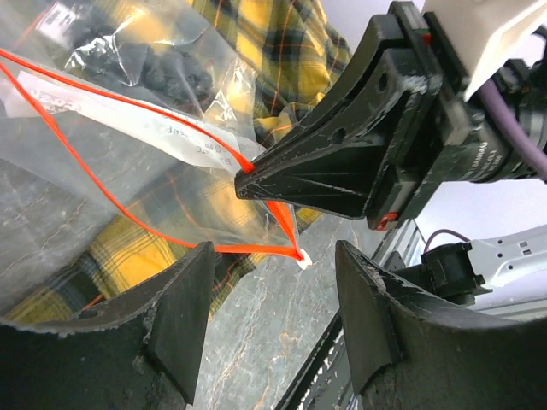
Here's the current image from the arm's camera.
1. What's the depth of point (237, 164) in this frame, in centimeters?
About 21.0 centimeters.
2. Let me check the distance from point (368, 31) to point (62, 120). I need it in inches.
About 8.8 inches.
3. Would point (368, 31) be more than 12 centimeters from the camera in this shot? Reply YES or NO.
YES.
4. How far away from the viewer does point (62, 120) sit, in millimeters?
About 247 millimeters.
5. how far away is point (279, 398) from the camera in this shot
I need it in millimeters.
About 307 millimeters.
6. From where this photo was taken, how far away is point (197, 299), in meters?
About 0.114 meters.
